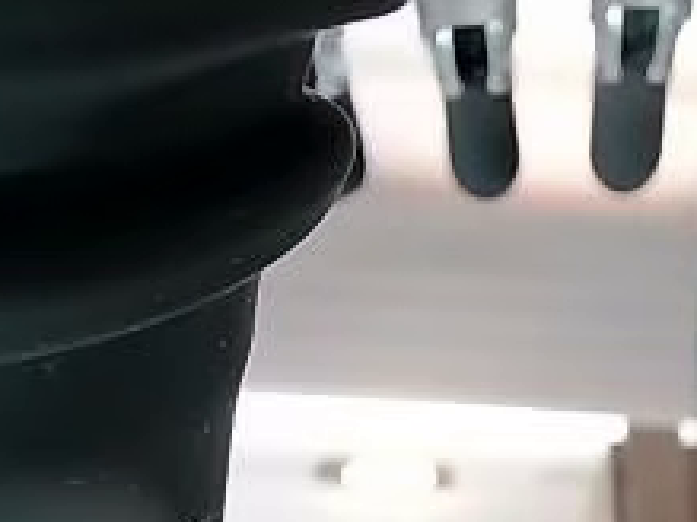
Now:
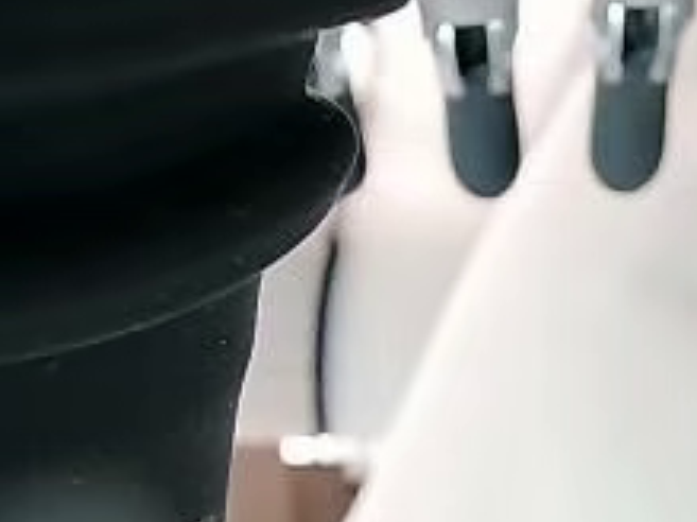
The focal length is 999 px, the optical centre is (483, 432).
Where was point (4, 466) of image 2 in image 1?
on the gripper
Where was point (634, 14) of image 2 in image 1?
on the gripper
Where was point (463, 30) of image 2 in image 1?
on the gripper
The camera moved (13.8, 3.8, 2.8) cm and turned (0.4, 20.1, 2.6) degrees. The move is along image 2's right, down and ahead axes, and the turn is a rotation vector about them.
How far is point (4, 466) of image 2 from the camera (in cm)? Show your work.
Match in image 1: it moves with the camera, so can't triangulate
Depth by eye: about 6.3 cm
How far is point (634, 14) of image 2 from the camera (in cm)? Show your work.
Match in image 1: it moves with the camera, so can't triangulate
Depth by eye: about 14.7 cm
